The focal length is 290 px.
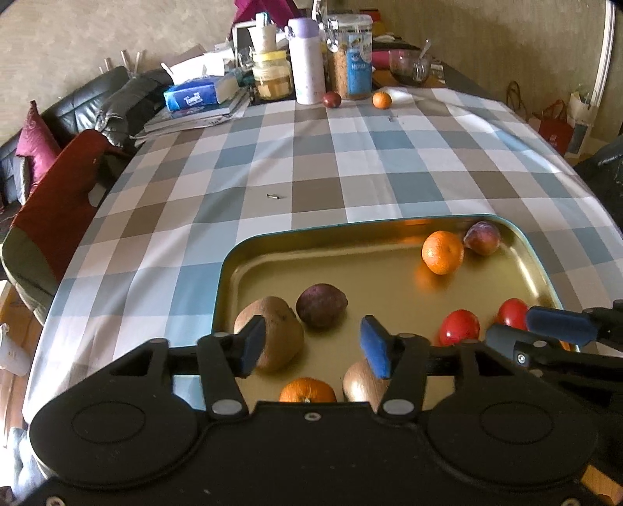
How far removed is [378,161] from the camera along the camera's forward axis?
1.302 ft

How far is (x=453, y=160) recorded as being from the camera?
39.0 centimetres

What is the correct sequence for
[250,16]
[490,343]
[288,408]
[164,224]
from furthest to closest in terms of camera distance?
[250,16], [164,224], [490,343], [288,408]

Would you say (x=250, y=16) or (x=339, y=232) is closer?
(x=339, y=232)

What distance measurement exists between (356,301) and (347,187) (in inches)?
6.57

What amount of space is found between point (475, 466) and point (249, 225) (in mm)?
325

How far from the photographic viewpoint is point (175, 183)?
41.8cm

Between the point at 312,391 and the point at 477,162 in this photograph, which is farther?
the point at 477,162

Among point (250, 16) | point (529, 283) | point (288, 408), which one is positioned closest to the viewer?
point (288, 408)

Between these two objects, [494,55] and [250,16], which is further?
[494,55]

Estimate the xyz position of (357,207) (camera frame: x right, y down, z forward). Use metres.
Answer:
(0.051, -0.055, 0.339)

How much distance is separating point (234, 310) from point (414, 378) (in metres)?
0.212

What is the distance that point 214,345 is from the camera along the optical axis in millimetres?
91

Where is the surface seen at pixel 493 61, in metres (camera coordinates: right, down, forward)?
(1.145, -1.231, 1.286)

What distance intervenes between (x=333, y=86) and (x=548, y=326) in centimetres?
58.8

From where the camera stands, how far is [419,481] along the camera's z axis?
3.8 centimetres

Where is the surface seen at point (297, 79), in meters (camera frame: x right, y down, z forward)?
(-0.034, -0.360, 0.523)

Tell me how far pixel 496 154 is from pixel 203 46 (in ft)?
5.405

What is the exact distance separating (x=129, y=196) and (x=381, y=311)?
0.436 m

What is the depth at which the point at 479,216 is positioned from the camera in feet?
0.876

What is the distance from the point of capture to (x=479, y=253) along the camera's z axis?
0.873 feet

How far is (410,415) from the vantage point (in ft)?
0.182

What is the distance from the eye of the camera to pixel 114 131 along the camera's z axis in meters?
0.644
